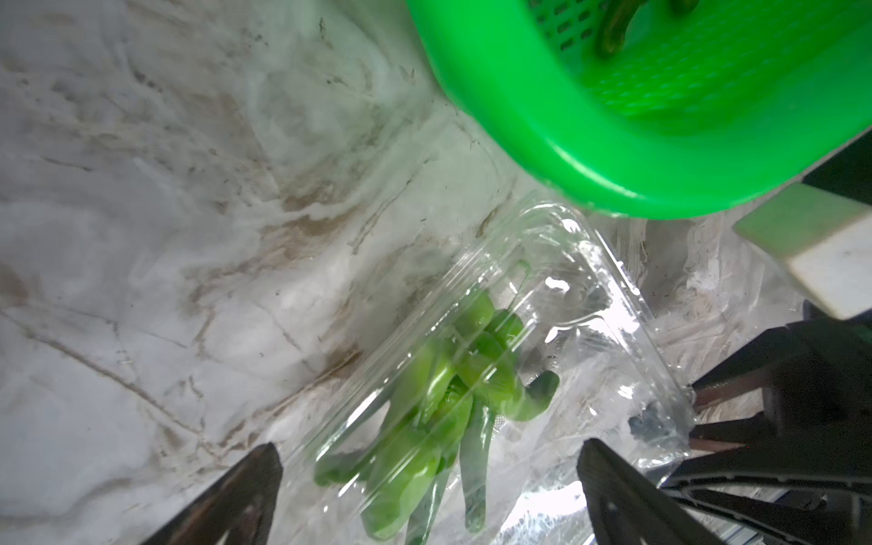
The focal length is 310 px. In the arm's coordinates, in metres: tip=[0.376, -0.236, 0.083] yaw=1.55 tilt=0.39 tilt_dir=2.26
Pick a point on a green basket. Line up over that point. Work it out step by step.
Green basket: pixel (577, 114)
Where the gripper would land: (392, 357)
Offset right in the picture ~ 0.019 m
Offset up in the picture ~ 0.085 m
Picture right, in the arm's axes = (cos(yaw), sin(yaw)) = (cos(1.55), sin(1.55)) = (0.021, 1.000)
Picture up, in the arm's axes = (-sin(yaw), cos(yaw)) = (-1.000, 0.021)
Move = offset right * picture right + offset up * picture up = 0.019 * (0.021, 1.000) + 0.085 * (-1.000, 0.021) = (-0.085, 0.021) m
Goal = tip + move = (0.376, -0.236) + (-0.085, 0.021) = (0.291, -0.215) m
Length of the move = sqrt((-0.085)**2 + 0.021**2) = 0.088 m
Already lined up (within 0.02 m)? 0.088 >= 0.02, so no
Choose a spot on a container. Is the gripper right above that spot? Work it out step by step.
Container: pixel (522, 353)
Where the gripper would land: (392, 357)
Offset right in the picture ~ 0.076 m
Offset up in the picture ~ -0.008 m
Picture right, in the arm's axes = (cos(yaw), sin(yaw)) = (cos(1.55), sin(1.55)) = (0.021, 1.000)
Picture up, in the arm's axes = (-sin(yaw), cos(yaw)) = (-1.000, 0.021)
Move = offset right * picture right + offset up * picture up = 0.076 * (0.021, 1.000) + (-0.008) * (-1.000, 0.021) = (0.010, 0.076) m
Goal = tip + move = (0.376, -0.236) + (0.010, 0.076) = (0.386, -0.160) m
Length of the move = sqrt(0.010**2 + 0.076**2) = 0.077 m
Lined up (within 0.02 m)? 0.077 >= 0.02, so no
